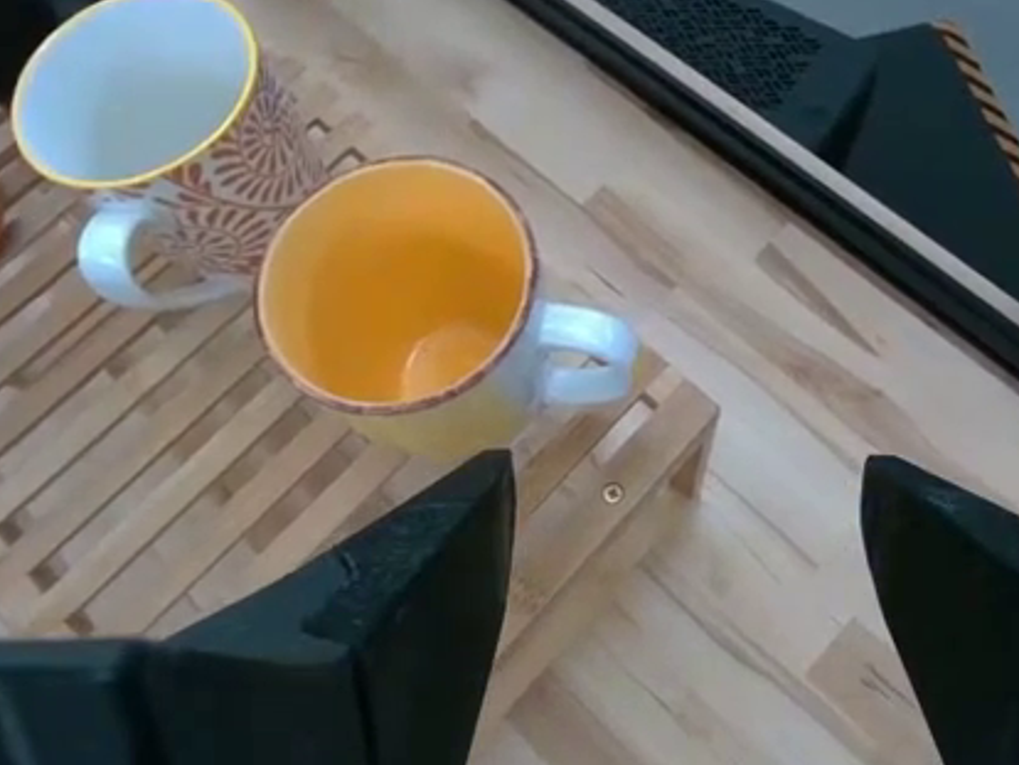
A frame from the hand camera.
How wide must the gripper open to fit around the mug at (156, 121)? It measures about 7.6 cm.
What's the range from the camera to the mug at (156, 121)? Approximately 29.9 cm.
